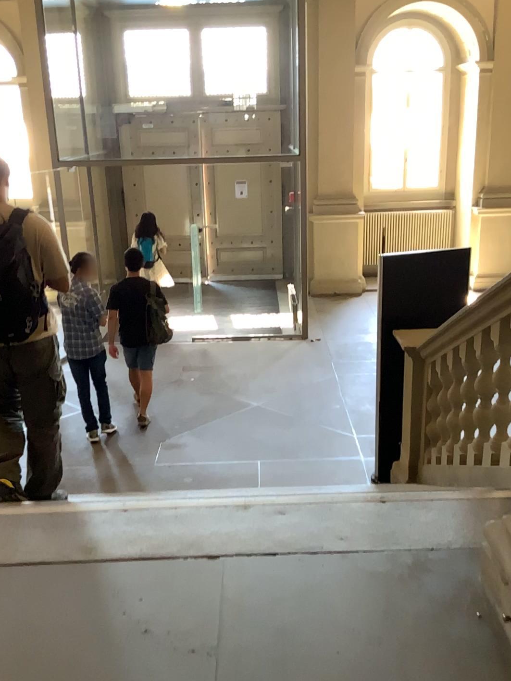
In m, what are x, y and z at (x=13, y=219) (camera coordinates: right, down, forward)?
(-1.05, -0.52, 3.35)

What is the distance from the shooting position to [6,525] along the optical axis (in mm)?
2965

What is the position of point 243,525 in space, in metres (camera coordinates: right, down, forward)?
(-0.04, 0.70, 2.88)

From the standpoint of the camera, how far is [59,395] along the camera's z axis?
3.80 m

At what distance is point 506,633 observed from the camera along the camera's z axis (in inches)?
86.0

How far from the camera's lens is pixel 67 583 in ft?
8.38

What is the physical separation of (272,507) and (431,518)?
611mm

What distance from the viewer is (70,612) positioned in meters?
2.39

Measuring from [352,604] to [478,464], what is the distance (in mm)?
1664

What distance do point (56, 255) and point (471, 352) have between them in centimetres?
211

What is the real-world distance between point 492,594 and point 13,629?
146 cm

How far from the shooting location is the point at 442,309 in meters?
4.77

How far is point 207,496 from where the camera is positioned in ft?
10.3

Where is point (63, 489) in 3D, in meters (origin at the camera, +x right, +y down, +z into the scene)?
(-0.95, 0.74, 3.80)

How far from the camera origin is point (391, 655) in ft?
7.02

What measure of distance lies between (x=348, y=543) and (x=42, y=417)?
1730 millimetres

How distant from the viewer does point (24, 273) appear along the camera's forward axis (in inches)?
129

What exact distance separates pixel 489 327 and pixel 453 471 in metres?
0.73
